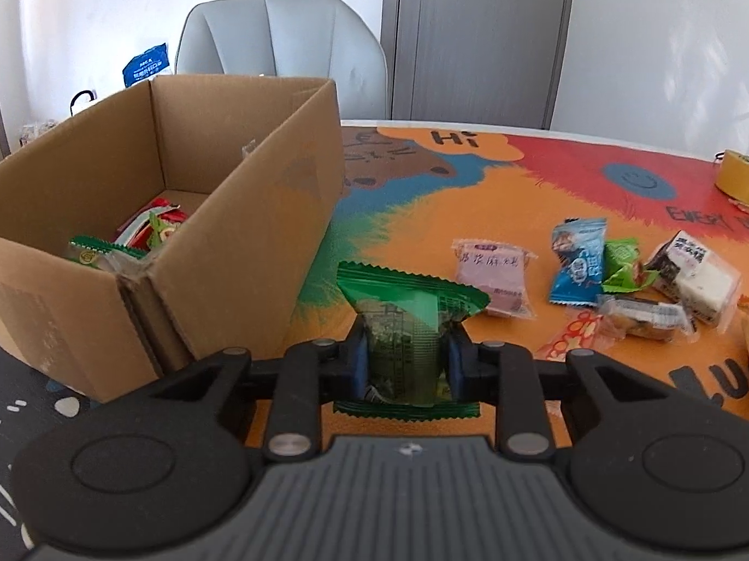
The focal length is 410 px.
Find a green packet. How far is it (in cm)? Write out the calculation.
Position in the image: (407, 310)
Opposite edges: (400, 419), (414, 274)
Span in pixels = √((414 - 400)² + (419 - 274)²) = 146 px
True span ≈ 4.8 cm
Depth = focal length × true span / span in pixels = 410 × 4.8 / 146 = 13.5 cm
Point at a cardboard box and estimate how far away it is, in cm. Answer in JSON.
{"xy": [224, 283], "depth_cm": 12.0}
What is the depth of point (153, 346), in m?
0.092
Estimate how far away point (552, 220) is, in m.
0.316
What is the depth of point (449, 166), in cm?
38.5
